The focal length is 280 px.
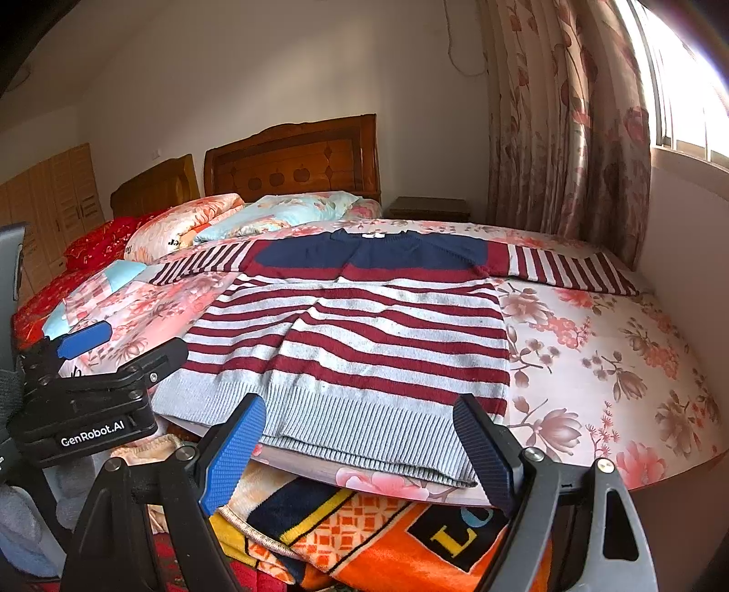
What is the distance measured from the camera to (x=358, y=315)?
31.9 cm

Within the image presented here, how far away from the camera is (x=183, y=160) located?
1940 millimetres

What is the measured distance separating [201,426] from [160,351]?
13.1 cm

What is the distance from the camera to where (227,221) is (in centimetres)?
120.2

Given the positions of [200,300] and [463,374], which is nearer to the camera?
[463,374]

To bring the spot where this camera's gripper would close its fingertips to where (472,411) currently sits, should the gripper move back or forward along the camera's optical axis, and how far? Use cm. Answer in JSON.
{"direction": "back", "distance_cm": 2.8}

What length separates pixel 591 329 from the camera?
273 mm

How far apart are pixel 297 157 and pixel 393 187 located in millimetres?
729

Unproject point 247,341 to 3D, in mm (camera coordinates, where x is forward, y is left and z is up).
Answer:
(297, 124, -26)

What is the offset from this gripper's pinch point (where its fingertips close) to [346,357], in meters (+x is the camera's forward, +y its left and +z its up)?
(0.149, 0.013, -0.002)

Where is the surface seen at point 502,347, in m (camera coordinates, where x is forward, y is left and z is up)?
(0.262, -0.149, -0.031)

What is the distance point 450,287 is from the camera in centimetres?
36.9

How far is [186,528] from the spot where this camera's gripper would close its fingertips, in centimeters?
9.7

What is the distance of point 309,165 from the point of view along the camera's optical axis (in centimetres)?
175.3

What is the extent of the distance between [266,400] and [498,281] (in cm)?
35.3

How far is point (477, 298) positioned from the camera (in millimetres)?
327

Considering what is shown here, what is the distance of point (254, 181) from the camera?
190.3cm

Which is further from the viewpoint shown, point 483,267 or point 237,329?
point 483,267

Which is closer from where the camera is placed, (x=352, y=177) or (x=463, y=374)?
(x=463, y=374)

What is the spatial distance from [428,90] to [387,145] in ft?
1.653

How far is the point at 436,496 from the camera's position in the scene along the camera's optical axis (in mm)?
166

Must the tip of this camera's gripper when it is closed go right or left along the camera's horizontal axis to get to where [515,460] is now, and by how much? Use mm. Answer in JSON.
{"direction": "right", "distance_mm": 48}

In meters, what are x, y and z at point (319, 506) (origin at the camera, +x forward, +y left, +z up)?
(0.199, 0.033, -0.161)

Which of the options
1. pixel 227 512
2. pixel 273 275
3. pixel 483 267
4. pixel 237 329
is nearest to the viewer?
pixel 227 512

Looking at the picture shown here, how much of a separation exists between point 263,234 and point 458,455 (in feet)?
2.133

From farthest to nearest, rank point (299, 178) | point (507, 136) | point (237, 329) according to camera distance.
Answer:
point (299, 178), point (507, 136), point (237, 329)

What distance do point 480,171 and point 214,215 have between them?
65.77 inches
